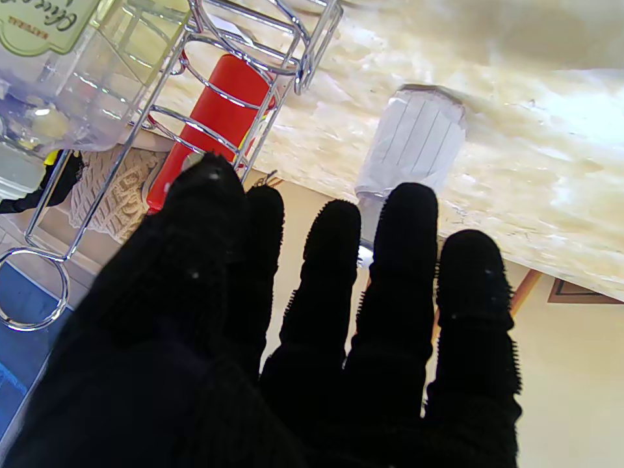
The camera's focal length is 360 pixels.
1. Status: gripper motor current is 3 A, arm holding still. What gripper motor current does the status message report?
3 A
2. Which of these is closer to the viewer: the white shaker seen at (415, 147) or the surface at (551, 364)? Answer in a sentence.
Between the surface at (551, 364) and the white shaker seen at (415, 147), the nearer to the camera turns out to be the white shaker seen at (415, 147).
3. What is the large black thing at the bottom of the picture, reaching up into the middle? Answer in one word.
Hand
4. The white shaker seen at (415, 147) to the surface at (283, 193), how far? Answer in a sentence.
The distance of the white shaker seen at (415, 147) from the surface at (283, 193) is about 355 millimeters.
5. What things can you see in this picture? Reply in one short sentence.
A black gripper hand, a metal wire rack, a red cylindrical object, a clear container with a green label, and a small whitish faceted object on a marbled surface.
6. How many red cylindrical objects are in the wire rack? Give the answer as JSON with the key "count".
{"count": 1}
7. If you measured from the camera, would the surface at (95, 68) or the surface at (460, 117) be closer? Answer in a sentence.
For the surface at (95, 68) versus the surface at (460, 117), closer to the camera is the surface at (95, 68).
